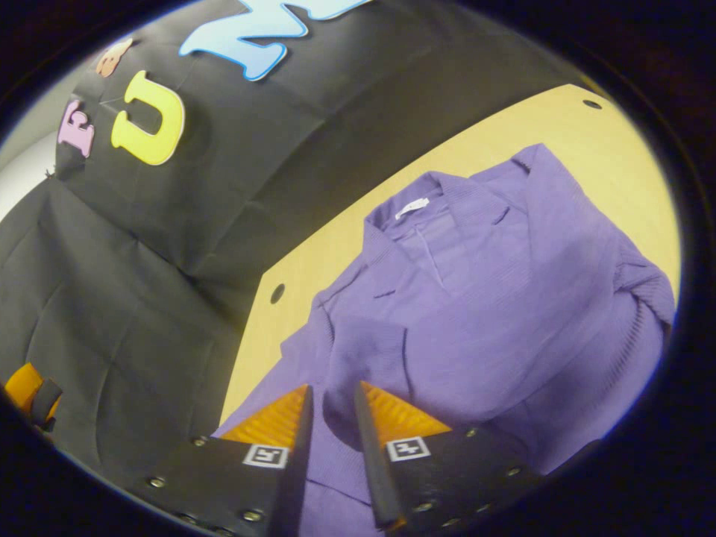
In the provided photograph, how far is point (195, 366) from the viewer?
0.896 meters

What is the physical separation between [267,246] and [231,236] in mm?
114

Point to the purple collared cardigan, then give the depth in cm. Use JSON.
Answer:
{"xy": [487, 298], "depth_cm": 16.8}

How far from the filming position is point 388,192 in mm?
431

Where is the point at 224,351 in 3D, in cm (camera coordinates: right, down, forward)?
(-65.7, 47.9, 99.2)

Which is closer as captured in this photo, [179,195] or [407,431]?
[407,431]

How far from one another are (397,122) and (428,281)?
341 millimetres

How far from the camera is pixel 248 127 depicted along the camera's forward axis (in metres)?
0.359

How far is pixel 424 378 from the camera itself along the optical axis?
0.509 feet

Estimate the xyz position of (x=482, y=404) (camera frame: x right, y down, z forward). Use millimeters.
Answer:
(80, 92, 108)

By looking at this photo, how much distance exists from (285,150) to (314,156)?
2.41 inches

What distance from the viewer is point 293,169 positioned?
44.2 centimetres

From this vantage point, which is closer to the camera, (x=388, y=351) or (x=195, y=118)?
(x=388, y=351)

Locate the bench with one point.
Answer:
(517, 142)

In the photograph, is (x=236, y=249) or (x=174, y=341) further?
(x=174, y=341)

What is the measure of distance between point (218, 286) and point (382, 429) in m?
0.899

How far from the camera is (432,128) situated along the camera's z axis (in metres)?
0.364

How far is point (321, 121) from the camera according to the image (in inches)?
14.08

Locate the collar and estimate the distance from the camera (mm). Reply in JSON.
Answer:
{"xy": [447, 191], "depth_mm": 276}

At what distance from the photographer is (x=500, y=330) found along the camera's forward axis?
0.460 feet
